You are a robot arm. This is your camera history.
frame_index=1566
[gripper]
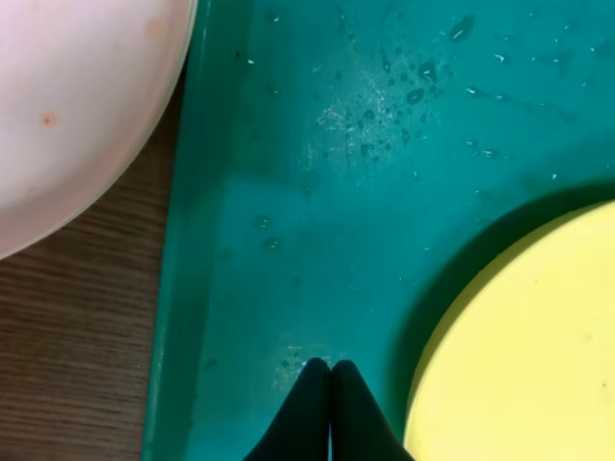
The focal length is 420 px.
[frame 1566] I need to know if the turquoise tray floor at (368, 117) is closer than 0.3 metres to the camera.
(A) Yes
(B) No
(A)
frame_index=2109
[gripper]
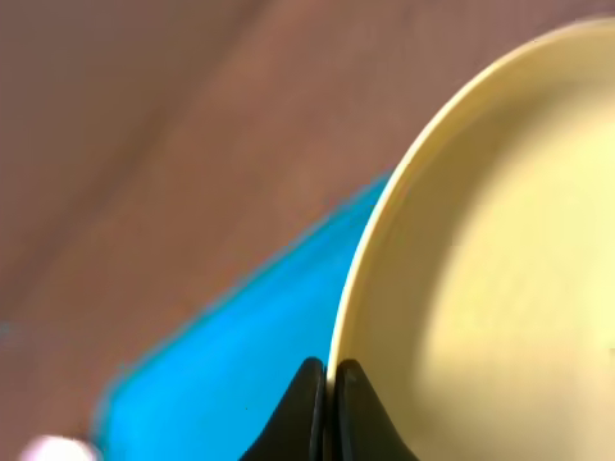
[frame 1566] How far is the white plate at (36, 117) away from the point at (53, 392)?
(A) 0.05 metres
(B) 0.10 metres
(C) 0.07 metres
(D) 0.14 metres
(B)
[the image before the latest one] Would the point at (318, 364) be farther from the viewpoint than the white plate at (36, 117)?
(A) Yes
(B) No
(B)
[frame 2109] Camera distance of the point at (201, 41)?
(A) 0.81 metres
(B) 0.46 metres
(B)
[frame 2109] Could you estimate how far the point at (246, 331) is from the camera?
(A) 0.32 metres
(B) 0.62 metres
(A)
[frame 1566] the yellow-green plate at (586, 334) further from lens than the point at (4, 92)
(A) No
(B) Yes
(B)
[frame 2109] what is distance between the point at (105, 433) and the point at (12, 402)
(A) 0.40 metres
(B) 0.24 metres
(B)
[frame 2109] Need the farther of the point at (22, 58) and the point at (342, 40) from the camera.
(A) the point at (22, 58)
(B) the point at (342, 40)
(A)
